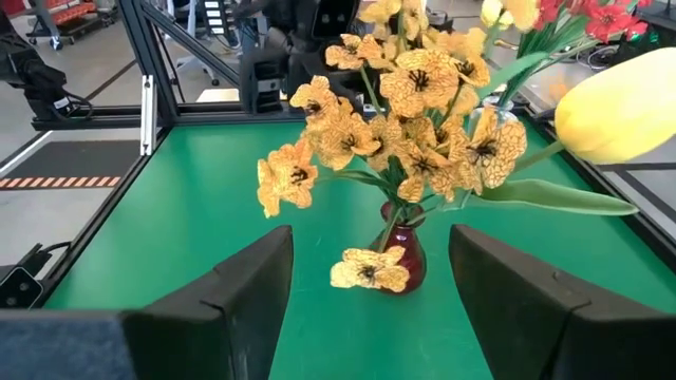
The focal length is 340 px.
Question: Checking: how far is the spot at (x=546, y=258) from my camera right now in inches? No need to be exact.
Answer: Roughly 16 inches

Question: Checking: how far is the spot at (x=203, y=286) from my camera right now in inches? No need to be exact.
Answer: Roughly 3 inches

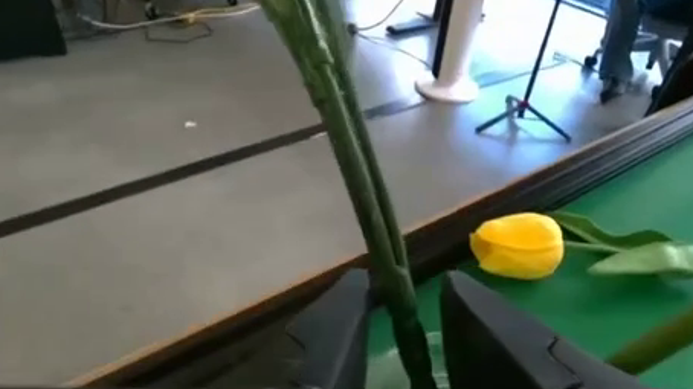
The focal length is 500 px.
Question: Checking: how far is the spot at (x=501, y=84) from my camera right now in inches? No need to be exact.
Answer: Roughly 100 inches

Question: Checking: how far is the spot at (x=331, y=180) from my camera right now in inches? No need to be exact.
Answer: Roughly 72 inches

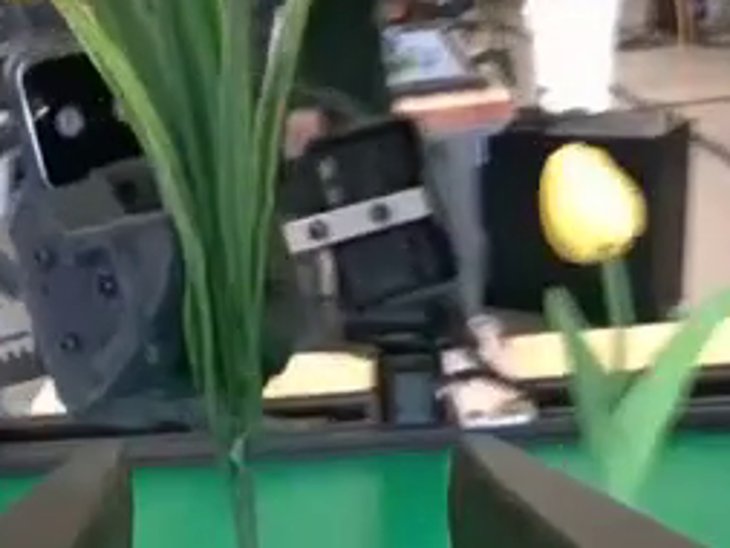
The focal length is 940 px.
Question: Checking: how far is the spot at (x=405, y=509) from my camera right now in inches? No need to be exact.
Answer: Roughly 26 inches

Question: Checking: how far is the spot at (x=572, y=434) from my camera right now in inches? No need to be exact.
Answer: Roughly 29 inches

